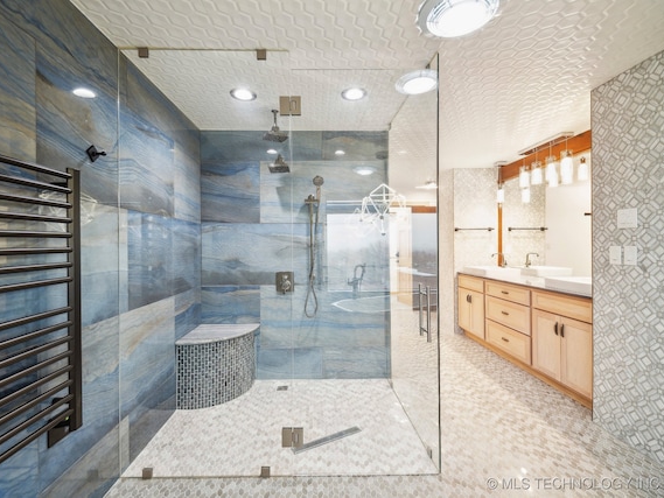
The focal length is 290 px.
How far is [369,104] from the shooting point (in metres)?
2.06

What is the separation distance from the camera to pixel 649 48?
167cm

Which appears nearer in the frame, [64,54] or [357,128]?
[64,54]

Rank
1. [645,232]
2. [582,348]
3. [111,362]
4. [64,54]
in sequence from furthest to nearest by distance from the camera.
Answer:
[582,348]
[645,232]
[111,362]
[64,54]

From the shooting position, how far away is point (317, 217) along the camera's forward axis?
2277 mm

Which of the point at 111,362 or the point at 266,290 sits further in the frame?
the point at 266,290

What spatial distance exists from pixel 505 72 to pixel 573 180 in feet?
6.16

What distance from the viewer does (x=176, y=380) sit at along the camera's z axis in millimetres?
2147

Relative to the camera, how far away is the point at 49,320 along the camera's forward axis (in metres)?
1.17

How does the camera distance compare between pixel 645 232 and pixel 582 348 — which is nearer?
pixel 645 232

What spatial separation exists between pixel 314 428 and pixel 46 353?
151cm

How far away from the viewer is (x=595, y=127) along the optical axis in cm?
211

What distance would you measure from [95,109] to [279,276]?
1.56 meters

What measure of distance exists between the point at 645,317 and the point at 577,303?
1.58 feet

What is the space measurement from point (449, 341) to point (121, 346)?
3.63m

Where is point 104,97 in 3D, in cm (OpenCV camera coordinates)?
(-120, -80, 148)

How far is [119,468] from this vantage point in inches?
61.6

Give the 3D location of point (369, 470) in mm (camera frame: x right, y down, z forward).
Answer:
(206, 1246, 1622)

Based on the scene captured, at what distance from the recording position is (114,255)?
154cm

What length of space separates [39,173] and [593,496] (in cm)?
299

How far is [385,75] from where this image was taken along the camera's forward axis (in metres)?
1.84

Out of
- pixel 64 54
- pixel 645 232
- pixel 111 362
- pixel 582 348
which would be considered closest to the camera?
pixel 64 54

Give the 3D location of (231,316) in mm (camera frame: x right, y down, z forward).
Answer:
(-887, 594, 2499)
